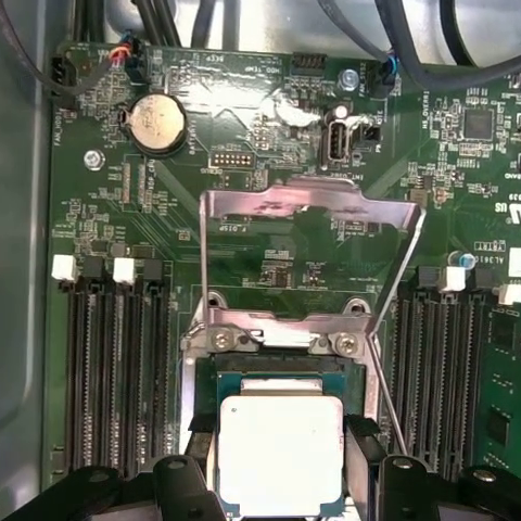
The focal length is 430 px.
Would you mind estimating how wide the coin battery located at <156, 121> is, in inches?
The coin battery located at <156, 121>: about 0.9 inches.

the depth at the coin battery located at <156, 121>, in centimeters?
It's about 15.6 centimeters away.

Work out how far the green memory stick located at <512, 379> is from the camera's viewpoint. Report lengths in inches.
It's 5.8 inches away.

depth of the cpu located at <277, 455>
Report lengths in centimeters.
Depth: 14.2 centimeters.

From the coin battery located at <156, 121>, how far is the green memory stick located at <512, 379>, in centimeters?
approx 15.6 centimeters

